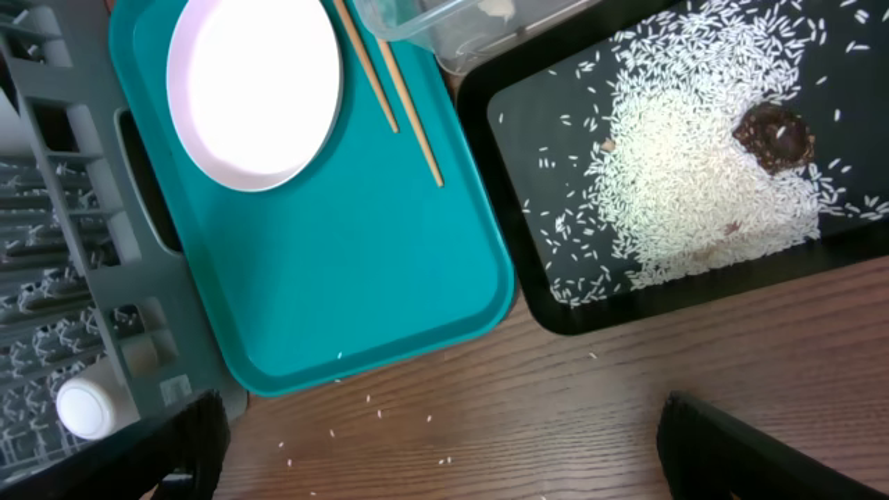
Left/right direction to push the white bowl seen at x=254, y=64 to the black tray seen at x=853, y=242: right.
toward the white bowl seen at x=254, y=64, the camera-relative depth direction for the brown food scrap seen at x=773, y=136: farther
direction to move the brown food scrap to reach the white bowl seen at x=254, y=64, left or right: left
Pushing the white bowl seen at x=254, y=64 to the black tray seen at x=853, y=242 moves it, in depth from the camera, closer
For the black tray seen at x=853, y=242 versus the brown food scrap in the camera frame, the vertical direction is down.
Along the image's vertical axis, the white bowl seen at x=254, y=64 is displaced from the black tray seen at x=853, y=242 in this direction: up.
